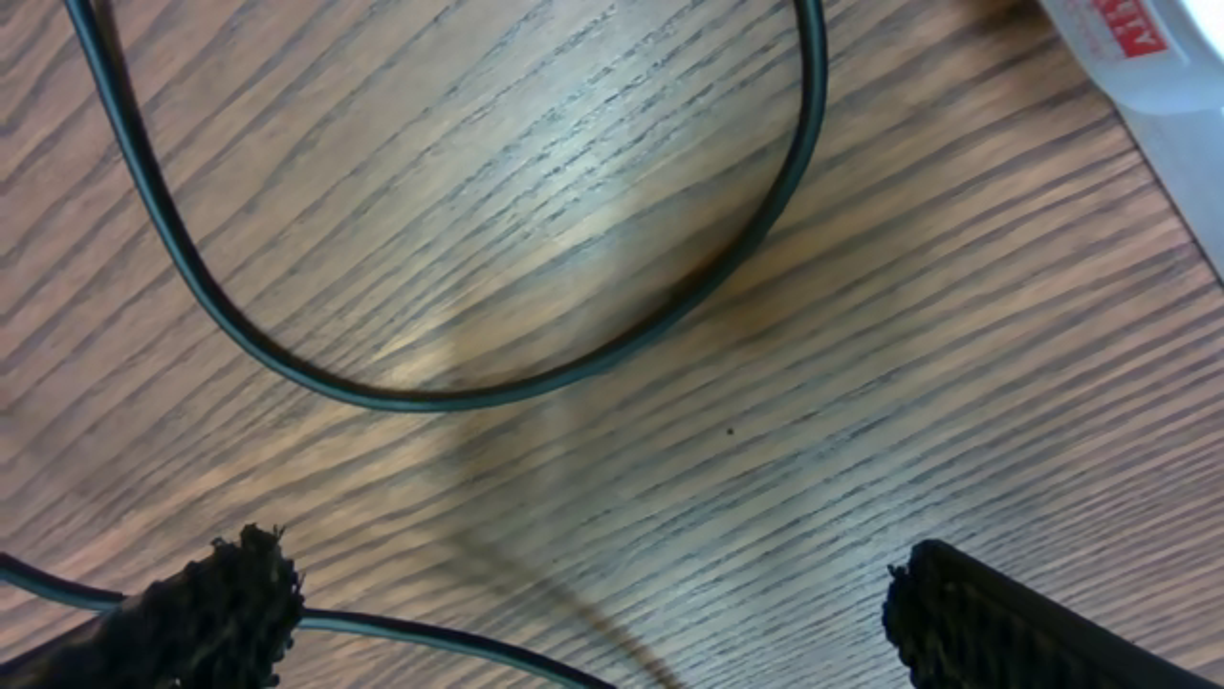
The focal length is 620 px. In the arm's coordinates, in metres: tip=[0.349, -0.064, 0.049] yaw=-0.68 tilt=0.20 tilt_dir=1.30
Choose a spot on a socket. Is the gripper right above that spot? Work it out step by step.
Socket: pixel (1133, 60)
Going straight down, the gripper lands at: (626, 427)
Offset right in the picture ~ 0.073 m
Offset up in the picture ~ 0.075 m
Picture right, in the arm's axes = (cos(yaw), sin(yaw)) = (cos(-0.68), sin(-0.68)) = (0.778, -0.629)
Picture up, in the arm's axes = (-sin(yaw), cos(yaw)) = (0.629, 0.778)
Move = offset right * picture right + offset up * picture up = 0.073 * (0.778, -0.629) + 0.075 * (0.629, 0.778) = (0.104, 0.012) m
Goal = tip + move = (0.349, -0.064) + (0.104, 0.012) = (0.453, -0.052) m
Distance to move = sqrt(0.104**2 + 0.012**2) = 0.105 m
Lined up (within 0.02 m)? 0.105 >= 0.02, so no
